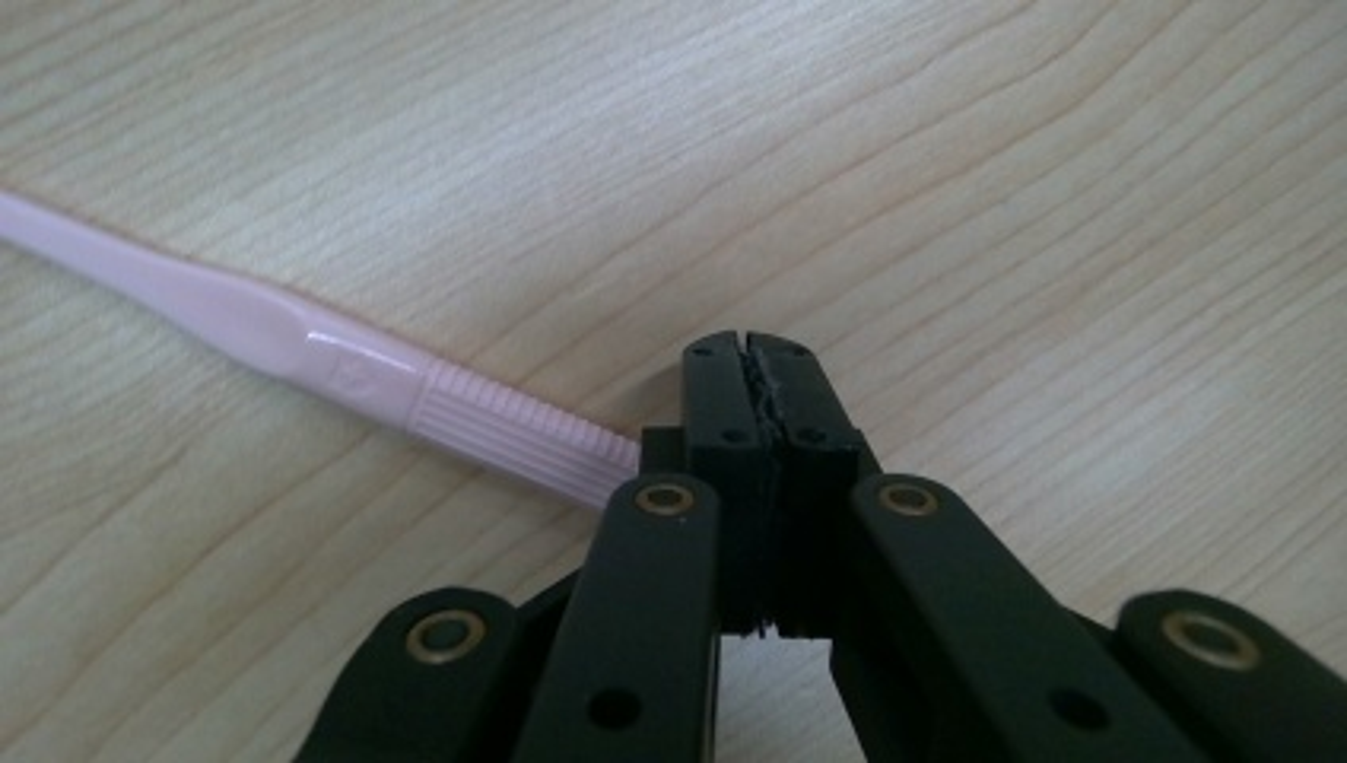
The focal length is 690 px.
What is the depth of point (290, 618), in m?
0.106
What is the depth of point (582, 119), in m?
0.105
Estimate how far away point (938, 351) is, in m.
0.119
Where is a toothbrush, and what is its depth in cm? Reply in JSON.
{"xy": [277, 332], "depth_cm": 10.1}
